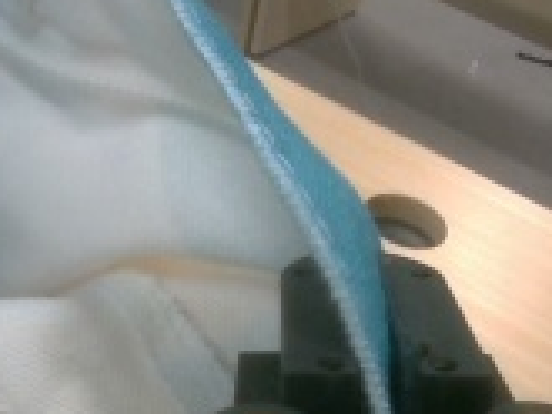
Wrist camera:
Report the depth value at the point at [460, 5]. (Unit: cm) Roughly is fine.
166 cm
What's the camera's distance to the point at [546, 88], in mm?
2287 mm
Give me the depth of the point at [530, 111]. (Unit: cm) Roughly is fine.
215 cm
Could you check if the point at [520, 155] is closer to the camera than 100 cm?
No
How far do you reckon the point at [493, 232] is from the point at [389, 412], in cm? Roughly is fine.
36 cm
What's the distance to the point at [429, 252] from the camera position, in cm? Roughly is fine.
39 cm
